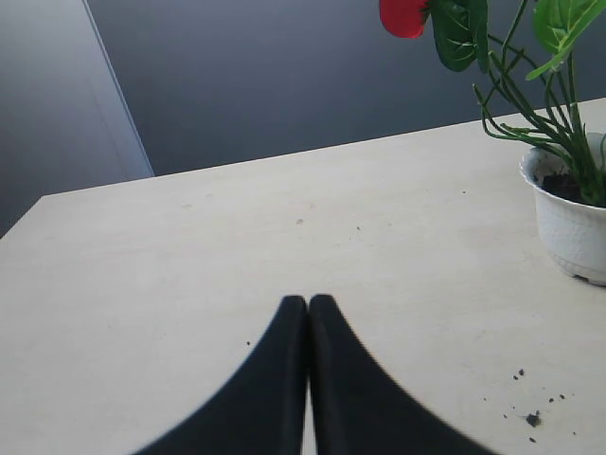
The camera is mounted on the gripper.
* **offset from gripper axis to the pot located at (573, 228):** 210 mm to the right, then 73 mm down.
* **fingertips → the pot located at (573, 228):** 325 mm.
